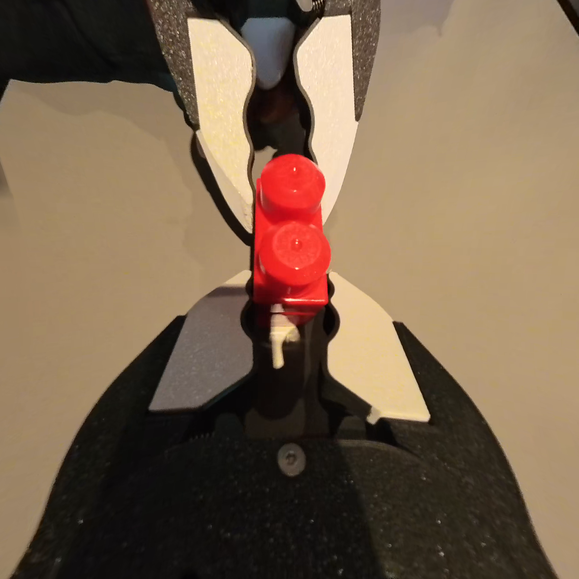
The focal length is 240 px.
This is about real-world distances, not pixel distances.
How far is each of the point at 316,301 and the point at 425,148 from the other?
20.5 cm

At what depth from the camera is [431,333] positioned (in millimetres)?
163

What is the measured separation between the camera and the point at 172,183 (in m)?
0.177

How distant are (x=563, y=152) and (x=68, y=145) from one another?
1.395 ft

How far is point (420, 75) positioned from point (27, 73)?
13.41 inches

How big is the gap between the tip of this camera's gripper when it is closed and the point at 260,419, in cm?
8.6

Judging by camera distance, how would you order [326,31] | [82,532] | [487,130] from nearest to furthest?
[82,532]
[326,31]
[487,130]

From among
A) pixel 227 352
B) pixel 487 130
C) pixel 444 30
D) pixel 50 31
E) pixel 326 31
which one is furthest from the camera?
pixel 444 30

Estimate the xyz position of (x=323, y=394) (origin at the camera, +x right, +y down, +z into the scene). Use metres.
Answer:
(0.011, 0.033, 0.077)

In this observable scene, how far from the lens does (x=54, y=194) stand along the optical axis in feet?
0.540

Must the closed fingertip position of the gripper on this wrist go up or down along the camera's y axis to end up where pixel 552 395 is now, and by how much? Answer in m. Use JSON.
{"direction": "down", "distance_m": 0.080}

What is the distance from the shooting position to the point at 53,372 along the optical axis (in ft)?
0.437

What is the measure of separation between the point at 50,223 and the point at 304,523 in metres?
0.214

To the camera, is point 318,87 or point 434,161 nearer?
point 318,87

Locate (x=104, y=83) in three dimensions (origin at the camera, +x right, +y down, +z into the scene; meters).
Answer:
(-0.151, -0.168, 0.198)

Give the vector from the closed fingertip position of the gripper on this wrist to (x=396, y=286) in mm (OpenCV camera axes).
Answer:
(76, 8, 28)

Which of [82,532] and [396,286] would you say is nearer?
[82,532]

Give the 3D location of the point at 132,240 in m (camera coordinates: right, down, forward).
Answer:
(-0.104, -0.033, 0.161)

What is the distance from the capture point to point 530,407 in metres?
0.155

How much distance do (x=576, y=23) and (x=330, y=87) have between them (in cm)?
47.3

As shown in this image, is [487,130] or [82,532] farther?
[487,130]

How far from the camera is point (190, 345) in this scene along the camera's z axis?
7.9cm

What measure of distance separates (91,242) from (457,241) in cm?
26.0

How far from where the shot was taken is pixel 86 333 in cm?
14.1

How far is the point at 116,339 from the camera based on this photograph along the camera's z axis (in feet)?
0.465

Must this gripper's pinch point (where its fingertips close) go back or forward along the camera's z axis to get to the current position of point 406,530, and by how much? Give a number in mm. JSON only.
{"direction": "back", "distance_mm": 103}

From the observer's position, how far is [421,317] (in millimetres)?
166
